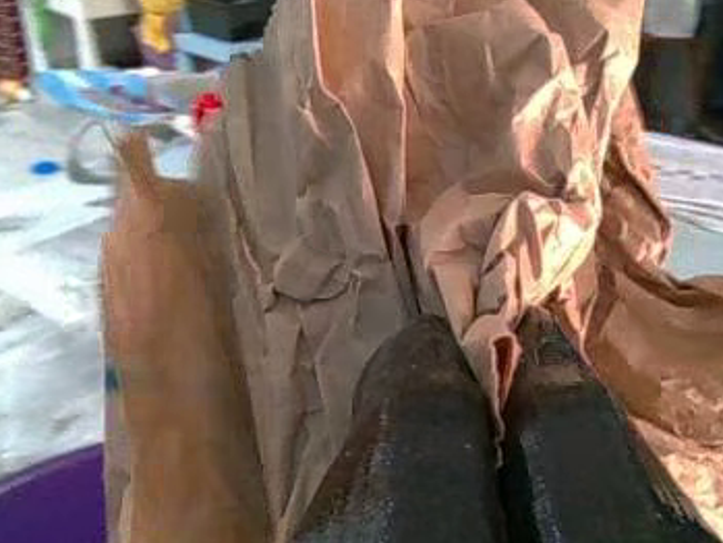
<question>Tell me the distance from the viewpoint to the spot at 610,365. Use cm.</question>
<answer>Approximately 12.5 cm.</answer>
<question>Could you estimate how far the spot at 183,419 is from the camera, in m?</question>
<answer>Approximately 0.123 m.</answer>
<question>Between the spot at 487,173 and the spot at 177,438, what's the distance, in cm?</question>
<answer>Approximately 5.7 cm.</answer>
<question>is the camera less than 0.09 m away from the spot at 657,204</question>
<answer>No.</answer>
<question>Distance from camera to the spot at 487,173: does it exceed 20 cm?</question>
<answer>No.</answer>
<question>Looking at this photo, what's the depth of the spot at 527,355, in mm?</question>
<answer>Approximately 84 mm.</answer>
